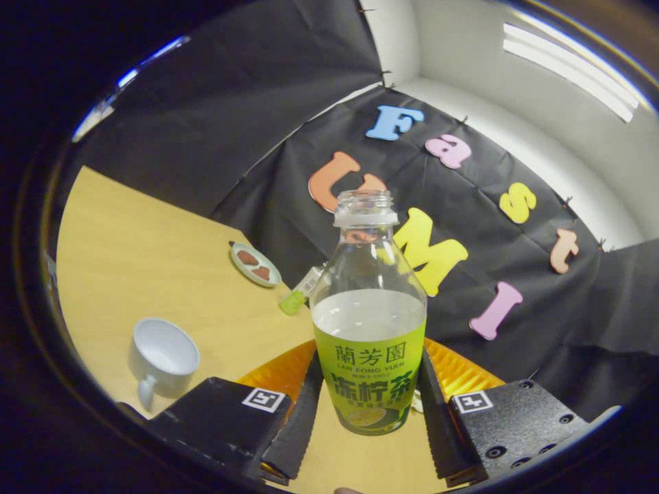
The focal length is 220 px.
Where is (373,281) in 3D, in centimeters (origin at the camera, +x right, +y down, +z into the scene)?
(2.0, 1.8, 9.8)

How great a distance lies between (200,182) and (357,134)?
84.4 cm

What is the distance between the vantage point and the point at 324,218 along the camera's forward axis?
0.92 metres

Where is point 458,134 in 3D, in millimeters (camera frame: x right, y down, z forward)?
(667, -733, 906)

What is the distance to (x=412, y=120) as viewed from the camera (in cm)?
97.4

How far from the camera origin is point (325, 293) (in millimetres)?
105

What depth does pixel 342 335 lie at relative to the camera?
92mm

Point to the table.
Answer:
(155, 274)

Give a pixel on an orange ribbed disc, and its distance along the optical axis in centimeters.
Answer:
(464, 374), 7.5 centimeters

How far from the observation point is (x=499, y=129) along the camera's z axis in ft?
2.92

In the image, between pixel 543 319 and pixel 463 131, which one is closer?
pixel 543 319

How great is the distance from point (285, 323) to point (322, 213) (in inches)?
21.29

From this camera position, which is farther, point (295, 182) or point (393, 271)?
point (295, 182)

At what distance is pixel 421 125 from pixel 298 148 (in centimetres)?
68.1

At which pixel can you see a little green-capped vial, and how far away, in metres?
[299, 291], 0.621 metres

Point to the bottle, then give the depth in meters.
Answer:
[368, 329], 0.090 meters

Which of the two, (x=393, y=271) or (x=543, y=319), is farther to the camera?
(x=543, y=319)

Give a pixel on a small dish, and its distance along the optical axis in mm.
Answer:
[255, 263], 758 mm

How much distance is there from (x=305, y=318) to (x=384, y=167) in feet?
2.64

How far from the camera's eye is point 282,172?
99.1 cm

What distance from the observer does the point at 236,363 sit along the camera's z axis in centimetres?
31.1

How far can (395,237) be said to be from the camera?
85.3 centimetres

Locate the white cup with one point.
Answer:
(164, 357)
